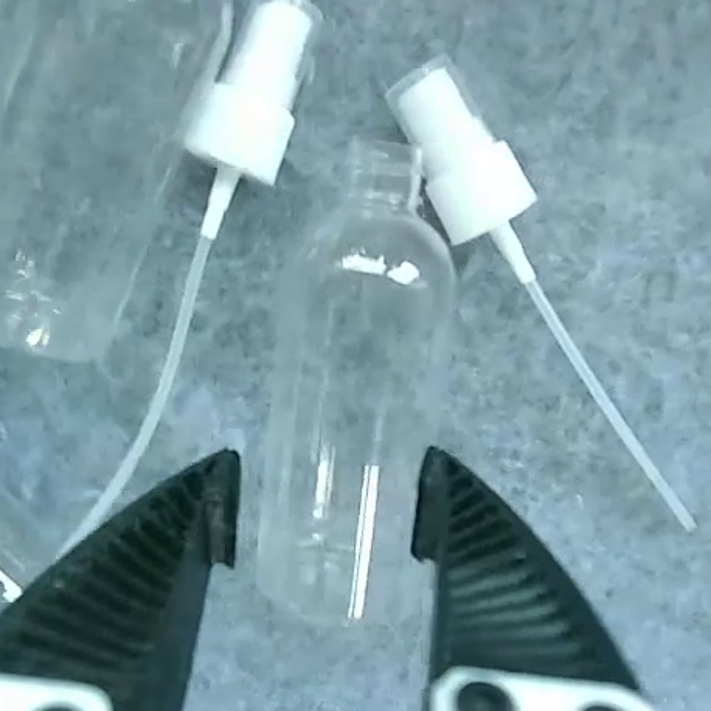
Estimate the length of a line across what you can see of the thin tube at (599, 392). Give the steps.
Actual size ≈ 8.9 cm
Endpoints: (527, 283), (692, 532)
Apparent size = √((692 - 527)² + (532 - 283)²) = 299 px
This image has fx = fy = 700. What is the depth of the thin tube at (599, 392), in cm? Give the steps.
Depth = focal length · actual size / apparent size = 700 · 8.9 / 299 = 20.8 cm
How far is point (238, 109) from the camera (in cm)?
16.2
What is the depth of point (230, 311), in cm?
18.9
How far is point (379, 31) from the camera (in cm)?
17.9
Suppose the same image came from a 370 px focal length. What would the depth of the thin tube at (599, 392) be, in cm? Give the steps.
Depth = focal length · actual size / apparent size = 370 · 8.9 / 299 = 11.0 cm
